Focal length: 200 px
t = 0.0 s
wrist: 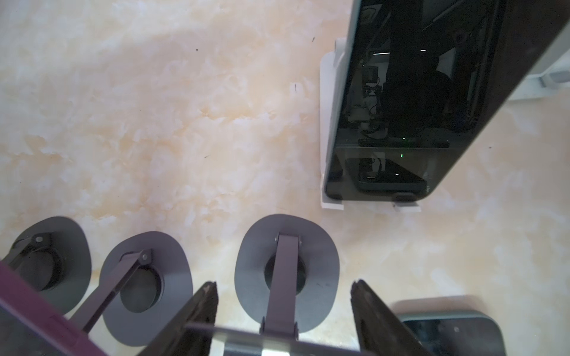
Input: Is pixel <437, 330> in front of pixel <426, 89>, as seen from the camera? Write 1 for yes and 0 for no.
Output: 0
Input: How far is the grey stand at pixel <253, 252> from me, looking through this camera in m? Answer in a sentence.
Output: The depth of the grey stand at pixel <253, 252> is 0.165 metres.
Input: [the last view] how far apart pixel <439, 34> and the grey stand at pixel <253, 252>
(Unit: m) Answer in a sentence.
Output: The direct distance between pixel <439, 34> and the grey stand at pixel <253, 252> works out to 0.163 metres.
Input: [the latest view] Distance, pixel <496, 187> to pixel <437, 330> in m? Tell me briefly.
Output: Pixel <496, 187> and pixel <437, 330> are 0.111 metres apart.
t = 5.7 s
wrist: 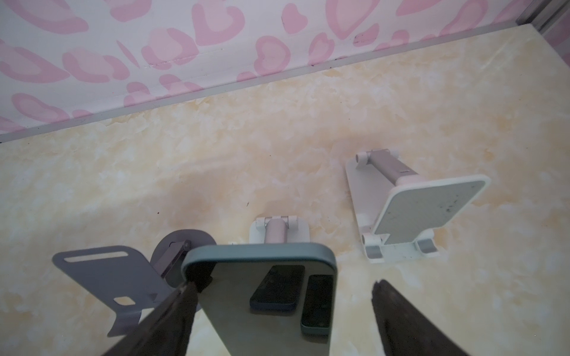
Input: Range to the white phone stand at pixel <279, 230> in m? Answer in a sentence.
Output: The distance from the camera to the white phone stand at pixel <279, 230> is 0.194 metres.
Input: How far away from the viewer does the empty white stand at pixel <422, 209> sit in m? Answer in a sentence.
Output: Relative to the camera, the empty white stand at pixel <422, 209> sits at a depth of 0.150 metres.
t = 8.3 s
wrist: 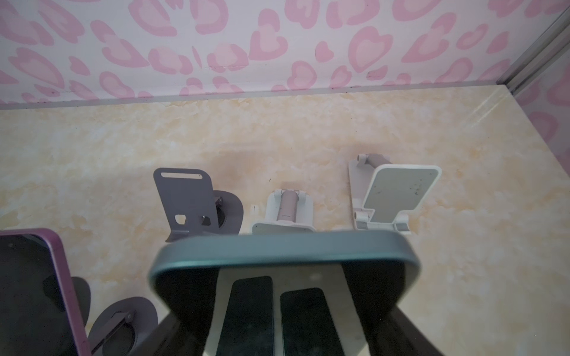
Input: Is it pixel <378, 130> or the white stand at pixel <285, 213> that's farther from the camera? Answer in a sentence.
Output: From the camera's viewpoint, the farther of pixel <378, 130> and the white stand at pixel <285, 213> is pixel <378, 130>.
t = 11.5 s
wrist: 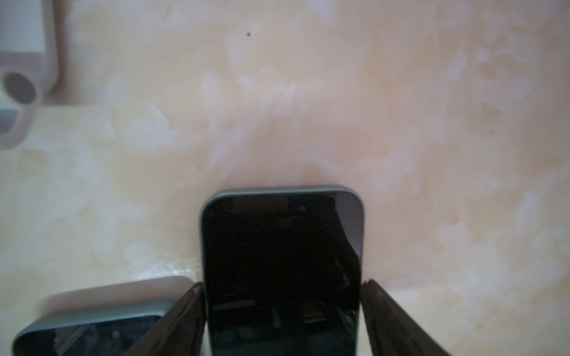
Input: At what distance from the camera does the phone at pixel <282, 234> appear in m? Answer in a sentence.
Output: In this image, the depth of the phone at pixel <282, 234> is roughly 0.080 metres.
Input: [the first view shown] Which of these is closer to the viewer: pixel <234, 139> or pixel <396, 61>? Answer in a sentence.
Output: Looking at pixel <234, 139> and pixel <396, 61>, what sits nearer the lens is pixel <396, 61>.
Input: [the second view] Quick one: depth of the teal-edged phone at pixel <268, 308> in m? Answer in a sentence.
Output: The depth of the teal-edged phone at pixel <268, 308> is 0.102 metres.
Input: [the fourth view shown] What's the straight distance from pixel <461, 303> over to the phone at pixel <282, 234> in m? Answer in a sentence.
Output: Going straight from pixel <461, 303> to the phone at pixel <282, 234> covers 0.109 metres.
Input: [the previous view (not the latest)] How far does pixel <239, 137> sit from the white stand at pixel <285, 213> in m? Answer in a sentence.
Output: As the crow flies, the white stand at pixel <285, 213> to pixel <239, 137> is 0.179 metres.
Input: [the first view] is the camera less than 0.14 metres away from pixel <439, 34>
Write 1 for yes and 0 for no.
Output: 1
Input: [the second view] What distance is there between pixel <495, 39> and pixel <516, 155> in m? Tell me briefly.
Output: The estimated distance from pixel <516, 155> to pixel <495, 39> is 0.178 metres.
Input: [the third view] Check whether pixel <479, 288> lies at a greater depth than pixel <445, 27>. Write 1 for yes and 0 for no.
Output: 0
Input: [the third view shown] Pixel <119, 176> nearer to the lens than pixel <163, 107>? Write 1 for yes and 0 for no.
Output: 1
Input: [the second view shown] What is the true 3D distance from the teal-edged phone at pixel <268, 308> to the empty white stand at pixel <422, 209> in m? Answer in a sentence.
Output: The direct distance between the teal-edged phone at pixel <268, 308> and the empty white stand at pixel <422, 209> works out to 0.129 metres.
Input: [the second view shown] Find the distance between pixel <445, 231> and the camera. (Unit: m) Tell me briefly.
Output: Pixel <445, 231> lies at roughly 0.210 metres from the camera.
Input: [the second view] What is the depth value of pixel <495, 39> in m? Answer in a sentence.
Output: As far as I can tell, pixel <495, 39> is 0.288 metres from the camera.
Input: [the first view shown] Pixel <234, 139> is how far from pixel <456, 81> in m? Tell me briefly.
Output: The distance from pixel <456, 81> to pixel <234, 139> is 0.152 metres.
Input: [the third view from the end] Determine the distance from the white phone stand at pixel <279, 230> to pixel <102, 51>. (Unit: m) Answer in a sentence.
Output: Measured point to point, the white phone stand at pixel <279, 230> and pixel <102, 51> are 0.317 metres apart.
